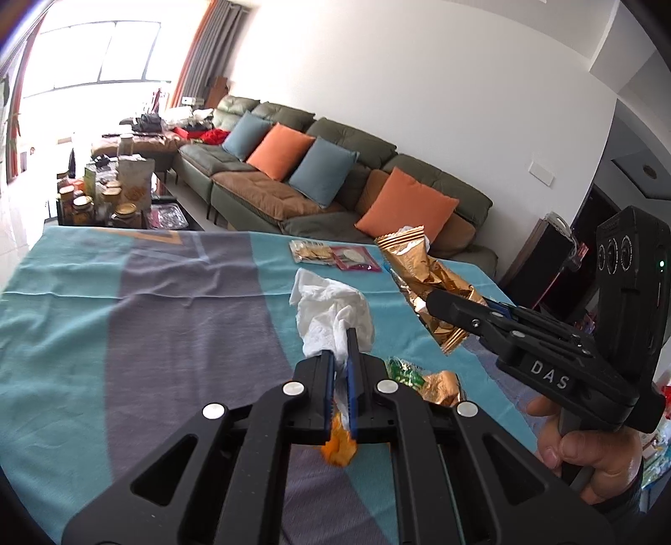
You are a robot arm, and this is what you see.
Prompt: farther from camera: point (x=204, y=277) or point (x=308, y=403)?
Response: point (x=204, y=277)

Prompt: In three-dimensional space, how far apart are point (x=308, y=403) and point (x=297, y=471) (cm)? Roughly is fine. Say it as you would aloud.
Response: twelve centimetres

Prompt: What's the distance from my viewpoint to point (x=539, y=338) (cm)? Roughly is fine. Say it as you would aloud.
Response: ten centimetres

